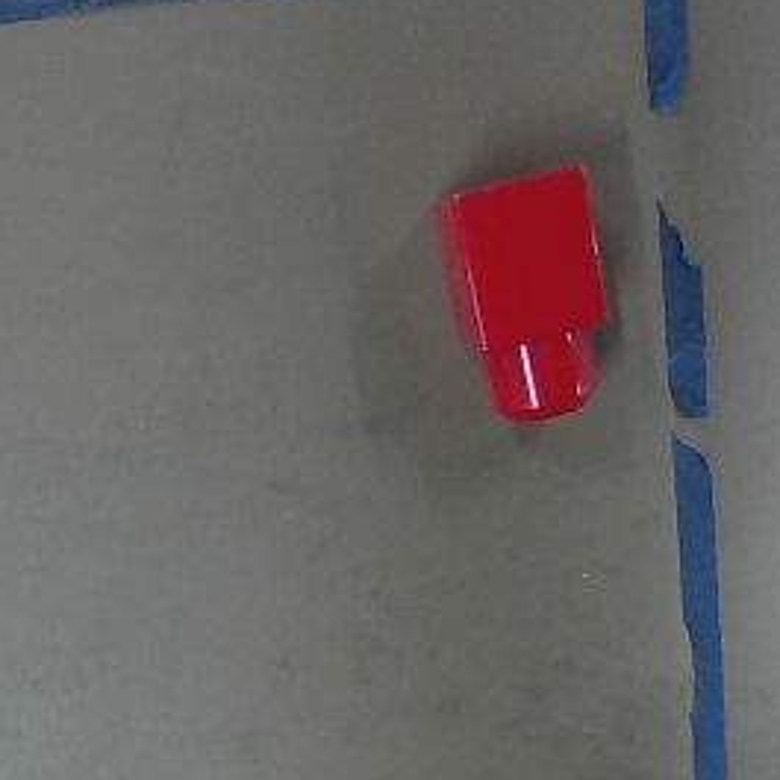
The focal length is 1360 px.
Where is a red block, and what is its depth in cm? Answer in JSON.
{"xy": [519, 239], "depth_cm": 31.4}
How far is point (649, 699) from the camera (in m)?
0.375
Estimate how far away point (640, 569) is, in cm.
36.6
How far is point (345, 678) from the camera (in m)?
0.372
